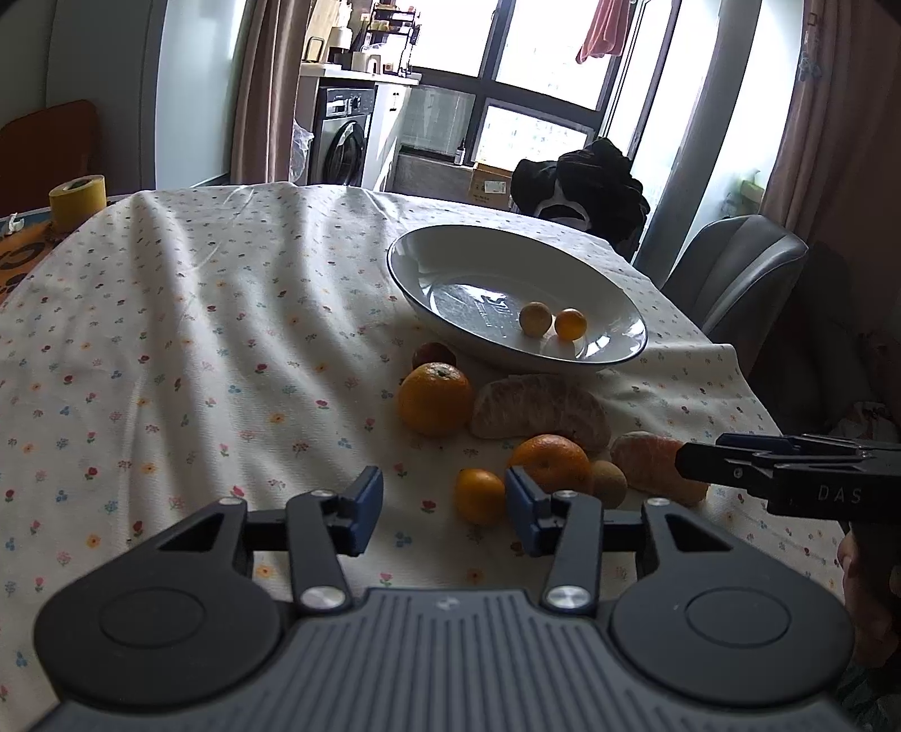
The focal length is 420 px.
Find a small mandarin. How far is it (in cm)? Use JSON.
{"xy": [480, 497], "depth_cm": 17.7}
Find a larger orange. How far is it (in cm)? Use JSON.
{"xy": [551, 463], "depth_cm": 17.9}
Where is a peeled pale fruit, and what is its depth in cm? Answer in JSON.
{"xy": [539, 407], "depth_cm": 23.7}
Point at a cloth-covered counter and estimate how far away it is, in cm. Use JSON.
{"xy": [186, 349], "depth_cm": 21.1}
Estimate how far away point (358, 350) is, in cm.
26.0
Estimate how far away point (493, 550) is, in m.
0.18
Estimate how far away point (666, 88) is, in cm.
136.8
